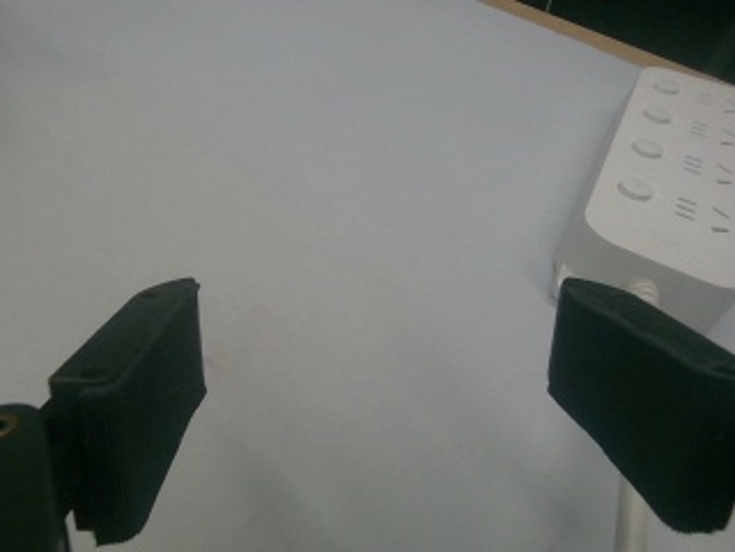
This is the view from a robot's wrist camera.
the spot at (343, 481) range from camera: 0.156 m
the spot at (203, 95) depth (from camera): 0.303 m
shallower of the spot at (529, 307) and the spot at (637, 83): the spot at (529, 307)
